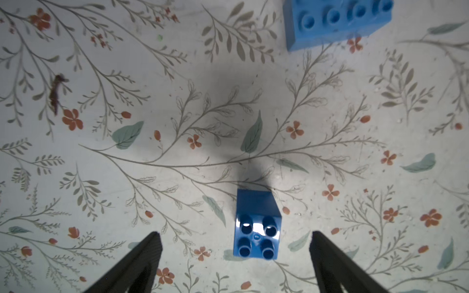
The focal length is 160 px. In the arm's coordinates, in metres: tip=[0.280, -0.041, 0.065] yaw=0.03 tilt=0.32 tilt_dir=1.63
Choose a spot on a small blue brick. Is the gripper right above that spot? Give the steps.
Small blue brick: at (257, 225)
Where the gripper would land: (234, 219)
Offset right in the image ≈ 0.016 m
Offset up in the image ≈ -0.003 m
Image right, in the arm's axes = (cos(yaw), sin(yaw)) = (cos(0.03), sin(0.03)) = (1.000, 0.030)
Image up, in the arm's axes = (-sin(yaw), cos(yaw)) = (-0.030, 1.000)
Move = offset right × image right + offset up × image up = 0.016 × (1.000, 0.030) + (-0.003) × (-0.030, 1.000) = (0.016, -0.003) m
New position = tip + move = (0.280, -0.041) + (0.016, -0.003) = (0.296, -0.044) m
Distance to move = √(0.016² + (-0.003)²) = 0.016 m
Lined up (within 0.02 m)? 0.016 < 0.02, so yes
